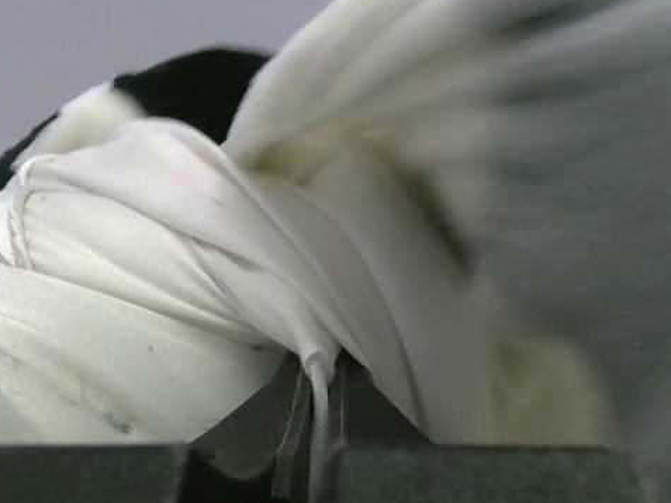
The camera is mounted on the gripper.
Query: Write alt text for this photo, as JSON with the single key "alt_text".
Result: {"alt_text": "Close-up of creased white fabric pinched between dark gripper jaws, with a blurry grey area on the right."}
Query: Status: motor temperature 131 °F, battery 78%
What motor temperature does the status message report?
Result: 131 °F
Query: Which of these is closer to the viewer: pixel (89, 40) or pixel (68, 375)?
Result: pixel (68, 375)
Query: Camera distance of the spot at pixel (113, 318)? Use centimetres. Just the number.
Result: 12.3
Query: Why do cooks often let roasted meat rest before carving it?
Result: Resting helps the meat keep more of its juices when it is cut.
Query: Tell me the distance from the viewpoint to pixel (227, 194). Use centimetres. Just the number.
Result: 13.0
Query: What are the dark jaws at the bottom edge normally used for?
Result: Gripping and holding things
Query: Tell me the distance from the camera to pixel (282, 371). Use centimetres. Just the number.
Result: 11.6
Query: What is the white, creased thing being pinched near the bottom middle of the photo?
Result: Some white fabric
